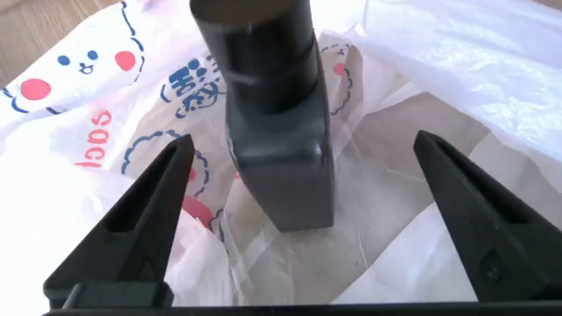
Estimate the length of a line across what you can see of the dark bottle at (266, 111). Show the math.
Real span ≈ 3.4 cm
Edges: (226, 120), (326, 100)
Span in the image = √((326 - 226)² + (120 - 100)²) = 102 px
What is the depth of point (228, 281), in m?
0.153
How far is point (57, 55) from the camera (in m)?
0.136
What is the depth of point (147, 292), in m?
0.058
